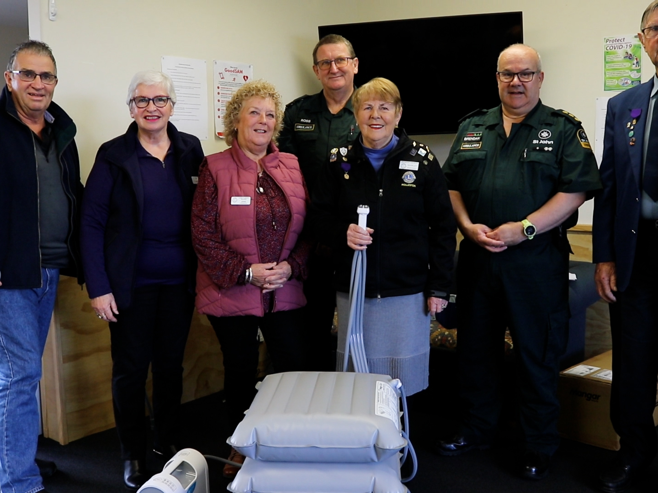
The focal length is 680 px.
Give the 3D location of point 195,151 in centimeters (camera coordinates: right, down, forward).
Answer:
(-55, -39, 282)

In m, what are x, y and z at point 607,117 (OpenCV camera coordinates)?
(1.08, -0.50, 2.58)

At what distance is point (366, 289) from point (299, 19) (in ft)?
8.15

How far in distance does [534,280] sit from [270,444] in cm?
129

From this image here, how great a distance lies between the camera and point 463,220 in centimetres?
277

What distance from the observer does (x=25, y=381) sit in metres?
2.57

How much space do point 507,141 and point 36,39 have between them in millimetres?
2101

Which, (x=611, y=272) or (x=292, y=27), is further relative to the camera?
(x=292, y=27)

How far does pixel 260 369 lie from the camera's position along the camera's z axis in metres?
4.17

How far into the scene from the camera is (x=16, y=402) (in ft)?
8.38

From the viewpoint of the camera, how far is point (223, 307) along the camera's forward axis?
2.63 m

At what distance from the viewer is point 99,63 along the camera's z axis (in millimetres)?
3248

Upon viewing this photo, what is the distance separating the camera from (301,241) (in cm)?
271

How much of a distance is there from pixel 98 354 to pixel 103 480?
2.41 feet

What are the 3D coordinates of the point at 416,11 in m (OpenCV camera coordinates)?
(0.60, -1.61, 4.61)

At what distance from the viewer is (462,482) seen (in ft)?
8.93

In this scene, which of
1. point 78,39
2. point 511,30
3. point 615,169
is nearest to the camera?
point 615,169

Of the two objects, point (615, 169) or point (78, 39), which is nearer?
point (615, 169)

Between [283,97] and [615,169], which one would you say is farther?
[283,97]

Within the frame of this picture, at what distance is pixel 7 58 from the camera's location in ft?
19.8

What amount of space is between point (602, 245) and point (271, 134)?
1355mm

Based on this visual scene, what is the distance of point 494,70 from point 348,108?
1306 millimetres

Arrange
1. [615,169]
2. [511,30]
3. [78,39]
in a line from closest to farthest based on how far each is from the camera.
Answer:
[615,169]
[78,39]
[511,30]
